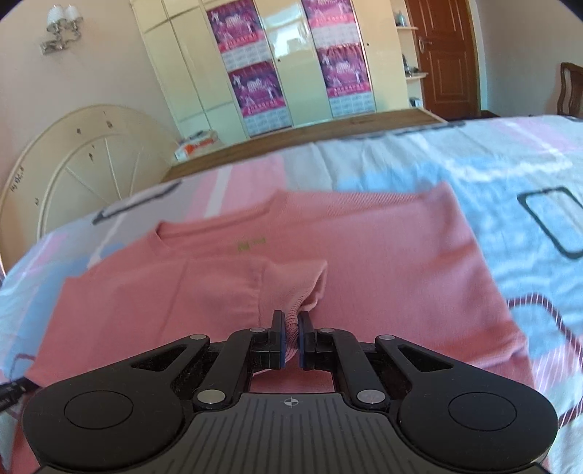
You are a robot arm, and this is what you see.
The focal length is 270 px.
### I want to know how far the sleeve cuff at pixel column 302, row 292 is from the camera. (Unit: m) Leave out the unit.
0.155

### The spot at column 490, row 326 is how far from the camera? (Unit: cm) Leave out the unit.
14.4

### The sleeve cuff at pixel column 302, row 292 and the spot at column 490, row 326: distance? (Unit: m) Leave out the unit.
0.133

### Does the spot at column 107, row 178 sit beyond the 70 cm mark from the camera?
Yes.

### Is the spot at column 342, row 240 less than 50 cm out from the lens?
Yes.

